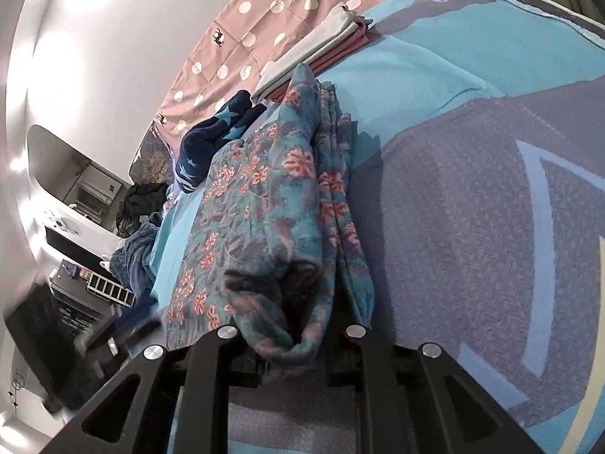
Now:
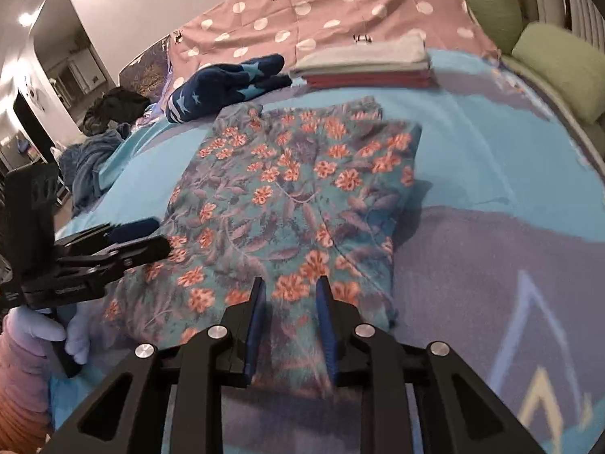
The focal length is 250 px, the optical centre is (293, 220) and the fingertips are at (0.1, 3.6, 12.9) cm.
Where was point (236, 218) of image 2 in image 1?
[232, 235]
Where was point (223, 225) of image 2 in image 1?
[223, 245]
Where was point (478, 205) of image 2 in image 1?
[442, 108]
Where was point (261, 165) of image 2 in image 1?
[249, 184]
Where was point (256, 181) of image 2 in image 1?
[245, 199]
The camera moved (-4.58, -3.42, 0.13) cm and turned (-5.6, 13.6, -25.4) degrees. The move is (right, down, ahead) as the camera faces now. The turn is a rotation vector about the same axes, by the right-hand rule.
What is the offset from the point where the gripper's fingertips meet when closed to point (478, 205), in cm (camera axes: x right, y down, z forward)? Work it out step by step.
Same point in image 1: (442, 108)
Lens distortion: too large to triangulate
Depth ≈ 15.1 cm
Right of the camera ≈ 14.0 cm
Down from the camera ≈ -1.2 cm
From the fingertips = (right, down, depth) − fingertips = (14.0, -1.2, 15.1) − (0.1, 3.6, 12.9) = (13.9, -4.8, 2.2) cm
Between the fingers? no
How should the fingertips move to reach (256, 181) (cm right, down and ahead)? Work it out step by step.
Same point in image 1: (245, 199)
Lens distortion: small
Without the rotation = (245, 199) rotated by (5.6, -13.6, 25.4) degrees = (201, 138)
Shift in x = 201 − 256 = -55 px
Pixels from centre = 201 − 293 = -92 px
Depth = (focal length × move right − pixels from centre × move ahead) / shift = (250 × (-4.58) − (-92) × 0.13) / (-55) = (-1145 − (-11.96)) / (-55) = -1133.04 / (-55) = 20.6 cm
Right of the camera = (x − centre x) × depth / focal length = (256 − 293) × 20.6 / 250 = -3.0 cm
Down from the camera = (y − centre y) × depth / focal length = (181 − 220) × 20.6 / 250 = -3.2 cm
From the fingertips = (right, down, depth) − fingertips = (-3.0, -3.2, 20.6) − (0.1, 3.6, 12.9) = (-3.1, -6.8, 7.7) cm
Between the fingers? no
